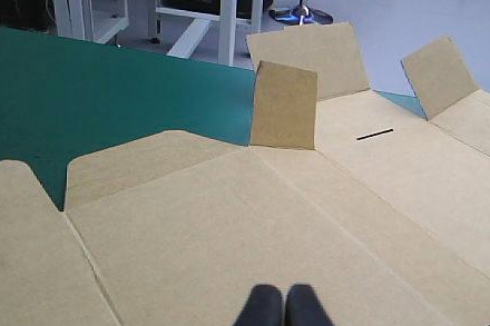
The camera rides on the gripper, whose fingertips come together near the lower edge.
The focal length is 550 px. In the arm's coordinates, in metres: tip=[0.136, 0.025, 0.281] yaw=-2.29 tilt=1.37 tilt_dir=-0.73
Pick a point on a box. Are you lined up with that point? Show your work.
Box: at (290, 239)
Where the gripper would land if lowered vertically: below the picture
Offset right in the picture ≈ 0.028 m
Offset up in the picture ≈ 0.284 m
Picture right, in the arm's axes = (cos(yaw), sin(yaw)) = (cos(-2.29), sin(-2.29)) = (-0.659, -0.752)
Picture up, in the arm's axes = (-sin(yaw), cos(yaw)) = (0.752, -0.659)
Move = offset right × picture right + offset up × picture up = 0.028 × (-0.659, -0.752) + 0.284 × (0.752, -0.659) = (0.195, -0.208) m
Target = tip + move = (0.136, 0.025) + (0.195, -0.208) = (0.331, -0.183) m
Length of the move = √(0.195² + (-0.208)²) = 0.285 m
Lined up (within 0.02 m)? 0.285 ≥ 0.02, so no
